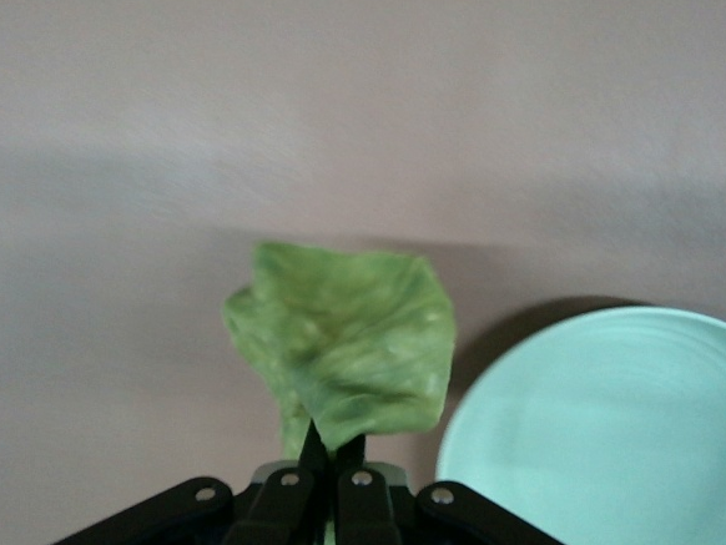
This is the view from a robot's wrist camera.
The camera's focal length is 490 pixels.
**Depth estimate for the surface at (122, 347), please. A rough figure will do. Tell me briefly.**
Around 28 cm.

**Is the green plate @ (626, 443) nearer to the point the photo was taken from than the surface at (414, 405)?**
No

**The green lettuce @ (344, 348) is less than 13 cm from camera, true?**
No

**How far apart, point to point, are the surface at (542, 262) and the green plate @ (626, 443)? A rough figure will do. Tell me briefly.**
Around 11 cm.

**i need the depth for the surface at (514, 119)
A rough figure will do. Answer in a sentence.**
I'd say 24 cm.

